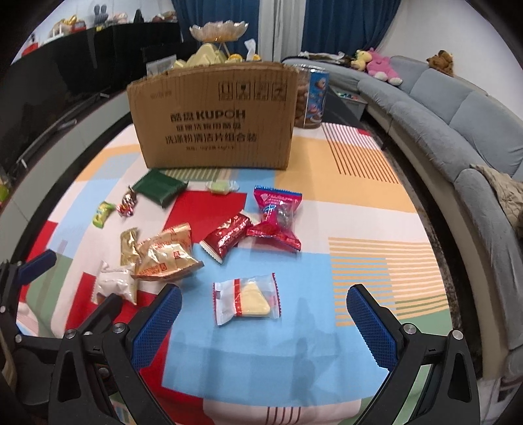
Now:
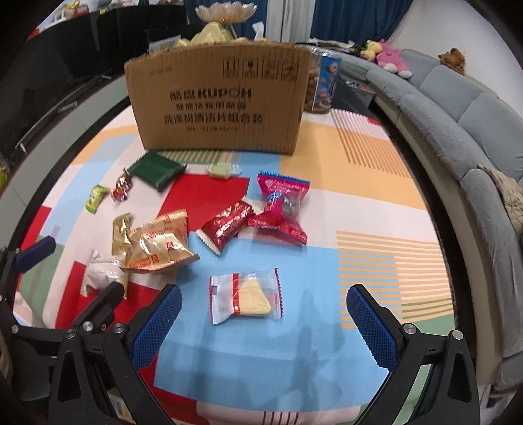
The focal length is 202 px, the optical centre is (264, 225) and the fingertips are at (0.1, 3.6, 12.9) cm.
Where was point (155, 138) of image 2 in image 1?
[157, 157]
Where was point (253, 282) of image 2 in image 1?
[253, 286]
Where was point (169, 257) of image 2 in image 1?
[176, 265]
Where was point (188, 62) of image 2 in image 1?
[187, 86]
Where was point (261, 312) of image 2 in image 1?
[261, 313]
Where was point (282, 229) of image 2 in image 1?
[278, 238]
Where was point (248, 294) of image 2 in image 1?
[248, 297]
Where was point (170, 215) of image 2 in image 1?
[175, 229]
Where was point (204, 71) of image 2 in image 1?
[201, 94]
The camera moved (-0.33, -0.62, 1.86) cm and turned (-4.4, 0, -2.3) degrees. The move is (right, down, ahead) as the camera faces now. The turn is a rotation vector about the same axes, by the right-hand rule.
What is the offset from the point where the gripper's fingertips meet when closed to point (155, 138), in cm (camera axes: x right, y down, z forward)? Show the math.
In image 1: (157, 157)
Lens distortion: too large to triangulate
Estimated depth ≈ 24.6 cm
Right of the camera ≈ -16.1 cm
Down from the camera ≈ -12.7 cm
Offset = (right, down, depth) − fingertips = (-16.1, -12.7, 24.6) − (0.1, 3.6, 12.9) = (-16.2, -16.3, 11.7) cm
Between the fingers? no
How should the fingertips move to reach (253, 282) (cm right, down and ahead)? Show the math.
In image 1: (253, 286)
Lens distortion: small
With the camera's turn undone = (253, 286) rotated by (4.4, 0, 2.3) degrees = (251, 269)
Disparity in y = 269 − 282 = -13 px
Pixels from centre = 269 − 225 = 44 px
Depth = (focal length × move down − pixels from centre × move ahead) / disparity = (202 × (-0.62) − 44 × 1.86) / (-13) = (-125.24 − 81.84) / (-13) = -207.08 / (-13) = 15.9 cm
Right of the camera ≈ -0.9 cm
Down from the camera ≈ 4.7 cm
Offset = (right, down, depth) − fingertips = (-0.9, 4.7, 15.9) − (0.1, 3.6, 12.9) = (-1.0, 1.1, 3.0) cm
Between the fingers? no
